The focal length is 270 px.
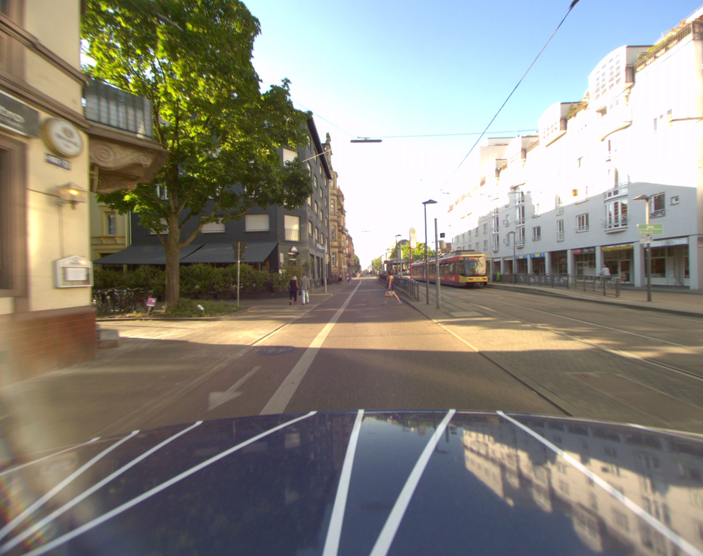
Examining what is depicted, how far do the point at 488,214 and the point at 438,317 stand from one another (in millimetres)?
40791

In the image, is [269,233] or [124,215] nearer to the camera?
[124,215]

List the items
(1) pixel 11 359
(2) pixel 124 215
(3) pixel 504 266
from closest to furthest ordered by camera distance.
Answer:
(1) pixel 11 359 < (2) pixel 124 215 < (3) pixel 504 266

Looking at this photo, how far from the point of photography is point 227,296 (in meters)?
18.0

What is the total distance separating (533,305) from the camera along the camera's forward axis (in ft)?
40.2

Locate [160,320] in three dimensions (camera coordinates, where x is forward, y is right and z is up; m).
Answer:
(9.81, -6.73, -1.51)

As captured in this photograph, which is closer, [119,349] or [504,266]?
[119,349]

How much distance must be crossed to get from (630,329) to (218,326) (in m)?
12.0

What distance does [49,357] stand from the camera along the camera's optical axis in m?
4.39

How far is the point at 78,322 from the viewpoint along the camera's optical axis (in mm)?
4867

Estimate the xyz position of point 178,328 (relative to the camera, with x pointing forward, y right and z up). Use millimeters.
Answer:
(8674, -5382, -1579)

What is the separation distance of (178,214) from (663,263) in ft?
108

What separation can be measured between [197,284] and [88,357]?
13707mm

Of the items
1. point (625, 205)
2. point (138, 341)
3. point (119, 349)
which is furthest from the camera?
point (625, 205)

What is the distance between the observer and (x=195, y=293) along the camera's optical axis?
60.7 ft

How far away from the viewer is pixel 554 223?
2804cm

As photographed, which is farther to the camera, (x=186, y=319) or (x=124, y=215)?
(x=124, y=215)

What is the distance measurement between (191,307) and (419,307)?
9.28 meters

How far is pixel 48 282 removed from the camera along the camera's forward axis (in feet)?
14.7

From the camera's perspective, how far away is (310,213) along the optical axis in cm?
2511

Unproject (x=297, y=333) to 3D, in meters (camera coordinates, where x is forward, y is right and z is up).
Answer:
(7.79, -1.53, -1.59)

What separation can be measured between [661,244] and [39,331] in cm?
2979

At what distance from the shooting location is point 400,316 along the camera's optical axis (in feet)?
32.8
